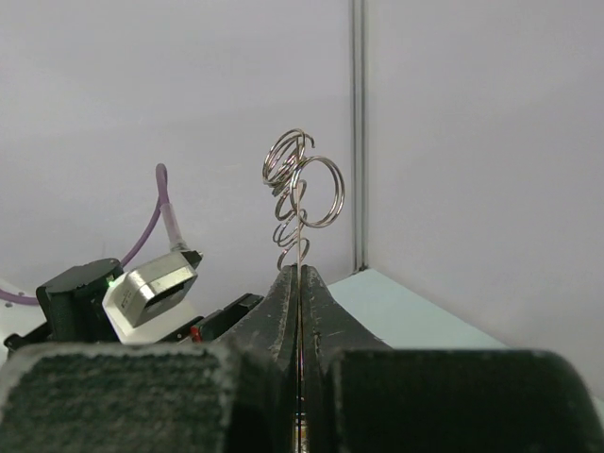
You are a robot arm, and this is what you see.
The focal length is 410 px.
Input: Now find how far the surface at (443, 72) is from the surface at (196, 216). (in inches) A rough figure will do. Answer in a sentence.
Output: The Euclidean distance from the surface at (196, 216) to the surface at (443, 72) measures 22 inches.
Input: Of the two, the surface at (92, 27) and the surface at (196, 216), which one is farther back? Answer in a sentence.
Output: Ranking the surface at (92, 27) and the surface at (196, 216) by depth, the farther comes out as the surface at (196, 216).
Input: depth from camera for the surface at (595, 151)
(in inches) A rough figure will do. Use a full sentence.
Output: The distance between the camera and the surface at (595, 151) comes out to 23 inches.
